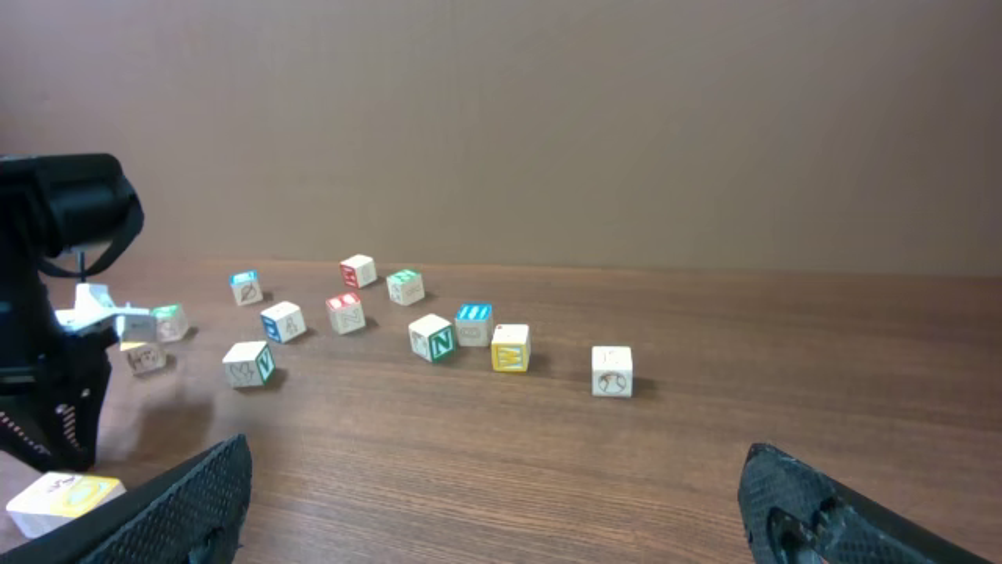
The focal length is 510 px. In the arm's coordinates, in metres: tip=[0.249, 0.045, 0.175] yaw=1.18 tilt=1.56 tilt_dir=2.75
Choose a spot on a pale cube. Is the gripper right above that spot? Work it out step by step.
Pale cube: pixel (611, 357)
Going straight down, the gripper lands: below the image
Offset right in the image ≈ 0.077 m
Offset up in the image ≈ 0.265 m
Image right, in the arm's axes = (cos(yaw), sin(yaw)) = (cos(1.18), sin(1.18)) = (0.381, 0.925)
Image up, in the arm's axes = (-sin(yaw), cos(yaw)) = (-0.925, 0.381)
Move = offset right × image right + offset up × image up = 0.077 × (0.381, 0.925) + 0.265 × (-0.925, 0.381) = (-0.216, 0.172) m
Target = tip + move = (0.249, 0.045) + (-0.216, 0.172) = (0.033, 0.217) m
Distance to move = √((-0.216)² + 0.172²) = 0.276 m
Lined up (within 0.02 m)? 0.276 ≥ 0.02, so no
